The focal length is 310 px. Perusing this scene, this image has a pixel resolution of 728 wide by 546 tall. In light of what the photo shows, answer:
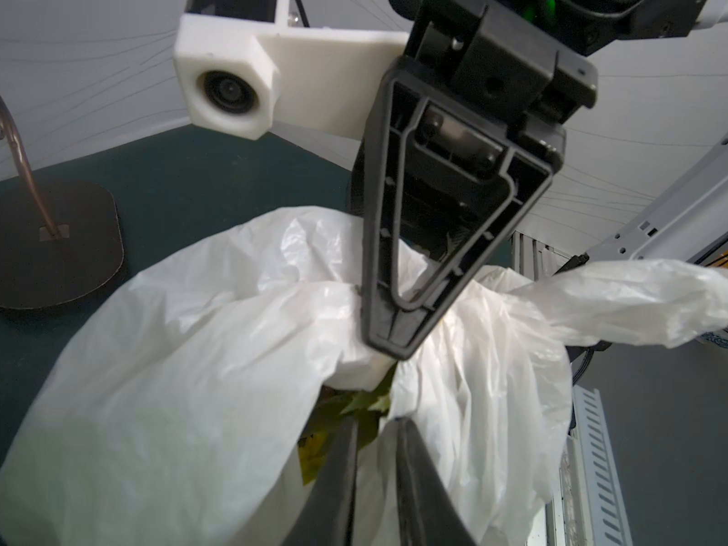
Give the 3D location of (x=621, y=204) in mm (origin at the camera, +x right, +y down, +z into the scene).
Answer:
(491, -123, 555)

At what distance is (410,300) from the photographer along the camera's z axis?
0.322ft

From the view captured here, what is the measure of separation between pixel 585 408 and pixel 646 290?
397 mm

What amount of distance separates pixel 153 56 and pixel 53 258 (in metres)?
0.396

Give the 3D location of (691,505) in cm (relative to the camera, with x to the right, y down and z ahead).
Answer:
(37.4, 24.7, 33.8)

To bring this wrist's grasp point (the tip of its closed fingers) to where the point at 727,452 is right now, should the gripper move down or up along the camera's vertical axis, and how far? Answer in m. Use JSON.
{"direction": "down", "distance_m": 0.178}

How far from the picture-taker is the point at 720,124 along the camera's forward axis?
44.1 centimetres

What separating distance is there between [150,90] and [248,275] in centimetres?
66.4

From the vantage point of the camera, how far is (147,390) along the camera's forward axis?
0.083 m

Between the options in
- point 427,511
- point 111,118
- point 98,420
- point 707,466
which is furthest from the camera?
point 111,118

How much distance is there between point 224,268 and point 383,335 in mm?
55

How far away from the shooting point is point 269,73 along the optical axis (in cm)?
10.5

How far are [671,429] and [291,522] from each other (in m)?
0.548

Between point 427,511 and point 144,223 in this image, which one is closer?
point 427,511

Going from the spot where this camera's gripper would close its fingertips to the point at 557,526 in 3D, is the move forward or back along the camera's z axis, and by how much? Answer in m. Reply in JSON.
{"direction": "forward", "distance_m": 0.201}

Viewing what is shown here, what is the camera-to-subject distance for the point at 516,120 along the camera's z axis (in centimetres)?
10.9

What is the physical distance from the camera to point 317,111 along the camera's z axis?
0.123 meters

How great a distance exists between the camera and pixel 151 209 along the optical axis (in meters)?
0.458

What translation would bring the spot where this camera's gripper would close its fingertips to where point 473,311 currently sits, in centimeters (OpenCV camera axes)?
(3.3, -3.5, 0.7)

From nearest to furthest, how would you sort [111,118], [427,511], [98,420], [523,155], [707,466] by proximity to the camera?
[427,511] < [98,420] < [523,155] < [707,466] < [111,118]

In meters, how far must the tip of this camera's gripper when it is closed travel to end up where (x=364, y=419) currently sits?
0.007

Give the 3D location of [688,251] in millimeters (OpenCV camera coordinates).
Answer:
(294, -18, 262)

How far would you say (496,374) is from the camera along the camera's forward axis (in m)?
0.096

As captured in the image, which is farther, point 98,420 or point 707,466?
point 707,466

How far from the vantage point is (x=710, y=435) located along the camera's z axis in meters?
0.406

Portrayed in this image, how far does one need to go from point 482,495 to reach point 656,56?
2.098 ft

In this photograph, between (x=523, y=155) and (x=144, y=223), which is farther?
(x=144, y=223)
